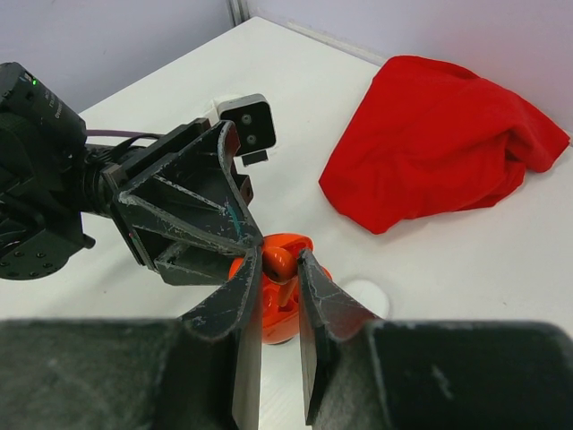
> Estimate the camera's range to the surface at (38, 247). (Unit: centimetres) A rough figure will do. Digits only.
25
> Is the separation between the surface at (481, 86) and the camera under 62 cm? Return a boolean.
true
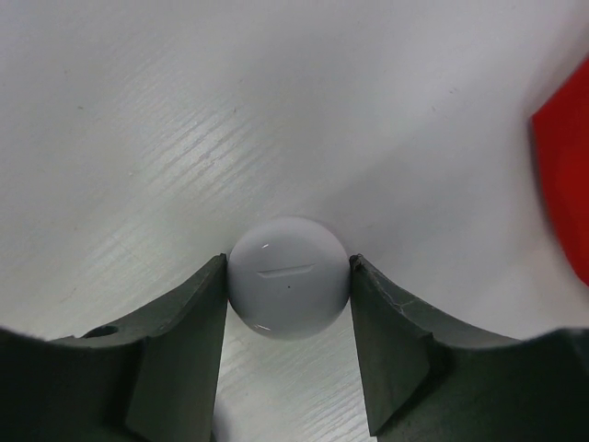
> Estimate the camera's range to the surface at (155, 215). (Unit: centimetres) A rough figure will do. Digits only.
15
> Is the separation between the surface at (380, 386) and the camera under 20 cm? Return a boolean.
true
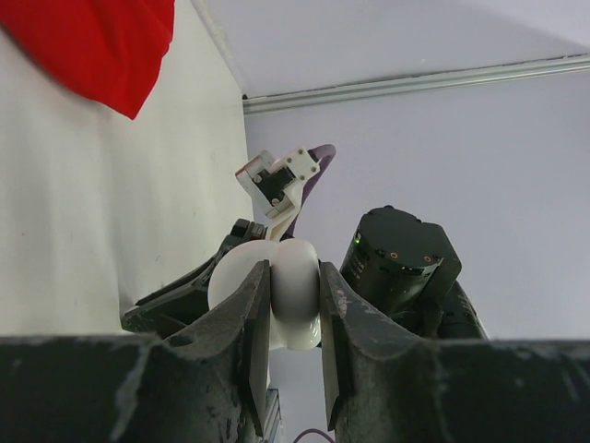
> Estimate the camera's range to the surface at (319, 398). (Unit: centimetres) A rough figure will do. Digits only.
90
> Is the separation between the surface at (16, 188) and the camera under 9.2 cm? Return a boolean.
false
